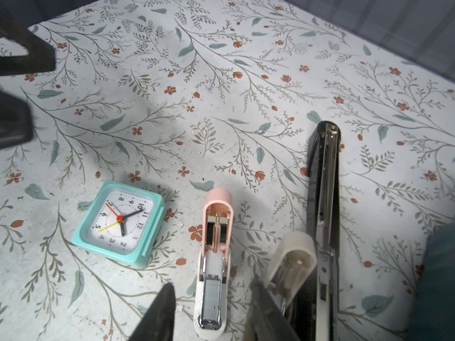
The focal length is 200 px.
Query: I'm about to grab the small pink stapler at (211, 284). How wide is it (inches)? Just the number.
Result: 1.1
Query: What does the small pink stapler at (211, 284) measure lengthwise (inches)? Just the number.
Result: 4.6
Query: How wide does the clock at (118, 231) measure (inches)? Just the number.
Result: 2.6
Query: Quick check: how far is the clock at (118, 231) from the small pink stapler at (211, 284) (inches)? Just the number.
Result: 3.6
